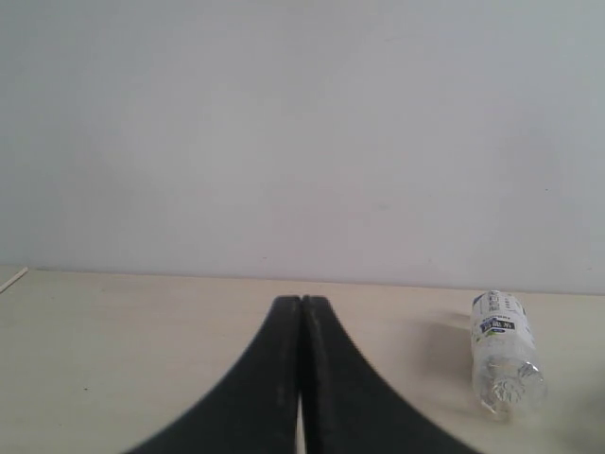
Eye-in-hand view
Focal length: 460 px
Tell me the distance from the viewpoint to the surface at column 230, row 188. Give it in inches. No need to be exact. 26 inches
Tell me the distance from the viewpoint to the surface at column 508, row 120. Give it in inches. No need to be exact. 24 inches
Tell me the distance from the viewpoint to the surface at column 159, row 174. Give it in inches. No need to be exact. 26 inches
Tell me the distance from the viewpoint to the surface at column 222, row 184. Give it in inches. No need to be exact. 26 inches
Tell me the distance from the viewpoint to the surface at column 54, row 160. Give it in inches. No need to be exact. 26 inches
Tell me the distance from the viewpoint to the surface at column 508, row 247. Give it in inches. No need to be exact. 27 inches
